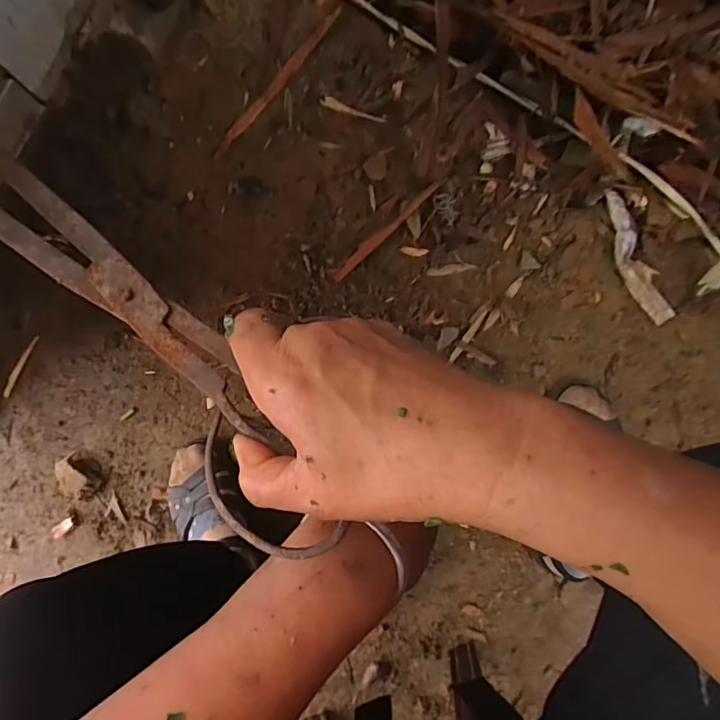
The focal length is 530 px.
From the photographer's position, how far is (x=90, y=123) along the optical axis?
2.372ft

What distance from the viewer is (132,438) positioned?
710mm

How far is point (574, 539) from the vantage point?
0.591 feet

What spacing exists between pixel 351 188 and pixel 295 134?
0.10m

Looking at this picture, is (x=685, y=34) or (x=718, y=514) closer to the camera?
(x=718, y=514)

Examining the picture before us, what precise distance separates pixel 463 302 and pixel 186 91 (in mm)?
462

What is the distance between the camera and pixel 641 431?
69.2cm

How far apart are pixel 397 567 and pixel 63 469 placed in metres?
0.60

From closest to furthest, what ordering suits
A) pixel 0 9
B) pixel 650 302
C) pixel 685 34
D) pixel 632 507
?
pixel 632 507, pixel 0 9, pixel 685 34, pixel 650 302

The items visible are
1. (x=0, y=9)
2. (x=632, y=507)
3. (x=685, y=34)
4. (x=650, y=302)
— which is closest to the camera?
(x=632, y=507)

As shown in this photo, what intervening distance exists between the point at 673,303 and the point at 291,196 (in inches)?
20.50

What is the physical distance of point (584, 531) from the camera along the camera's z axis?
18.0 cm

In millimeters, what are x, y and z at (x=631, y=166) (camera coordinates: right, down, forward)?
(332, -237, 658)

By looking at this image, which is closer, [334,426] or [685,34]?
[334,426]

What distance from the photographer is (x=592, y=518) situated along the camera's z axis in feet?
0.59

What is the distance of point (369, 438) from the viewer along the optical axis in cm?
19.3

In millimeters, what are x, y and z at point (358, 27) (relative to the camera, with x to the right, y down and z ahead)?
(-2, -442, 714)

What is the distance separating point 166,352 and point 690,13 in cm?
64.3

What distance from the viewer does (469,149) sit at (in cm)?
70.3

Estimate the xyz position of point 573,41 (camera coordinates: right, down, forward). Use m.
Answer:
(0.229, -0.343, 0.580)

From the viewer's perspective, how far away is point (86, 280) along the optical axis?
0.839 ft

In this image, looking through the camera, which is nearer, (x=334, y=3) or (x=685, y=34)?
(x=685, y=34)

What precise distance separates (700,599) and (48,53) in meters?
0.71
